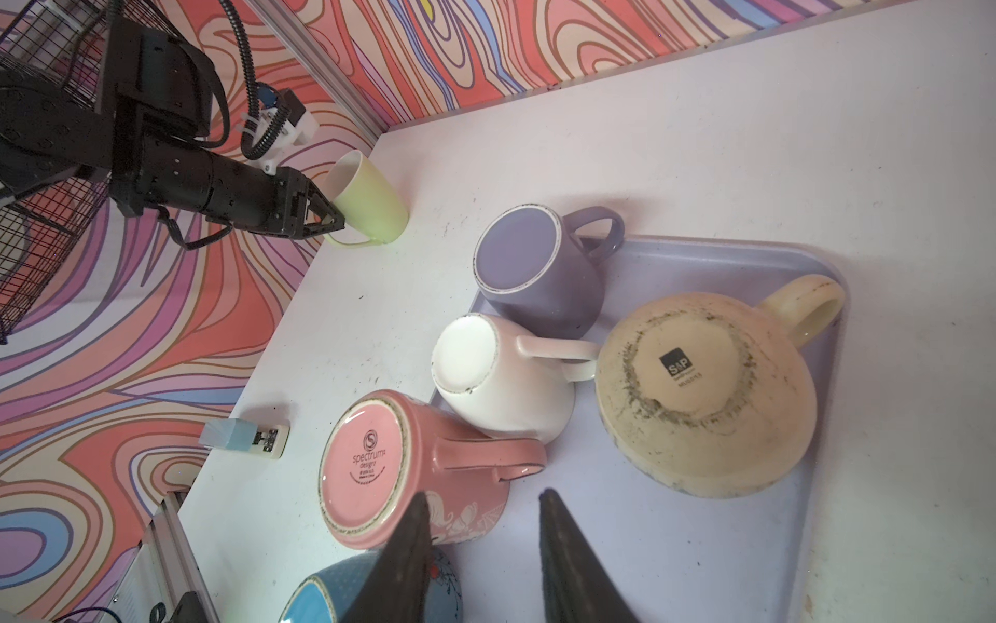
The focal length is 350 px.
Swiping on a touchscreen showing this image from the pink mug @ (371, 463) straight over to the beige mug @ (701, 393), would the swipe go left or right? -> Right.
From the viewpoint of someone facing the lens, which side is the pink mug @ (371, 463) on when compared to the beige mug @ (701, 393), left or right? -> Right.
